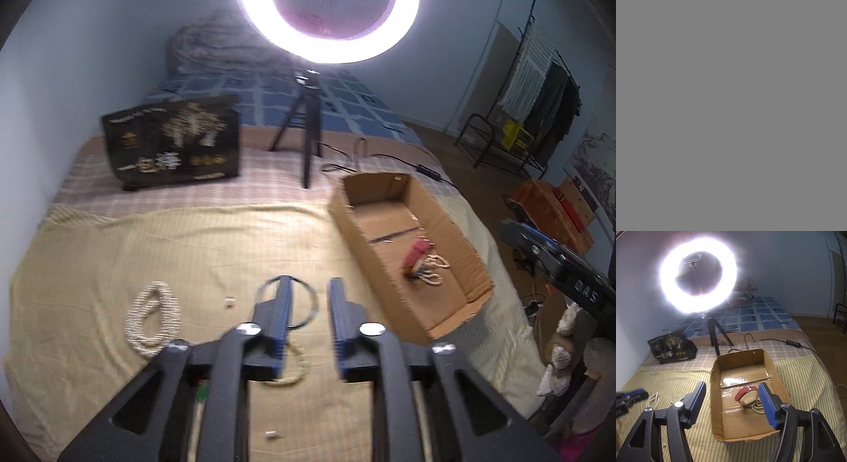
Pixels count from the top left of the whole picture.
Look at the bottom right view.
Operator: distance from camera to the black printed bag near [672, 350], in cm? A rough figure will do.
Robot: 46 cm
Operator: What is the depth value of the cardboard box near [774, 372], in cm? A rough figure will do.
Robot: 28 cm
Operator: What depth does the camera see the spot at pixel [667, 324] at, in cm? A rough figure will do.
Robot: 82 cm
Operator: how much further back is the tripod near [715, 337] compared to the spot at pixel [772, 387]
Use cm. A rough figure will do.
Robot: 14 cm
Operator: The spot at pixel [743, 372] — depth, in cm? A rough figure will do.
Robot: 36 cm
Operator: What is the Euclidean distance between the spot at pixel [655, 317] and the black printed bag near [672, 350], in cm? A rough figure will do.
Robot: 47 cm
Operator: What is the distance between the camera and the spot at pixel [655, 317], in cm? A rough figure will do.
Robot: 69 cm
Operator: Check whether the spot at pixel [764, 402] lies at a greater depth than the spot at pixel [708, 434]. (Y/N)
Robot: N
